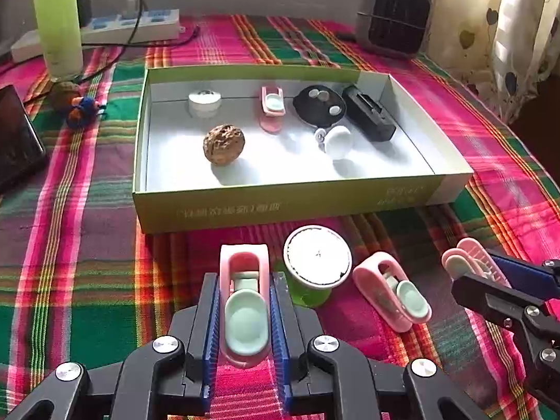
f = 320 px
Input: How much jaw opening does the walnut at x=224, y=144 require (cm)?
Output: 3 centimetres
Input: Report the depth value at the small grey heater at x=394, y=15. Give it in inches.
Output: 15 inches
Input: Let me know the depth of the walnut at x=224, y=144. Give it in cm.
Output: 21 centimetres
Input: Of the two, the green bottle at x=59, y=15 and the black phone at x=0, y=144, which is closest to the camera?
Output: The black phone
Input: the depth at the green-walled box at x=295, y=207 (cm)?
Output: 19 centimetres
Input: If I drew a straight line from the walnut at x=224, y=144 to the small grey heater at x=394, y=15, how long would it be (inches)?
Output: 15 inches
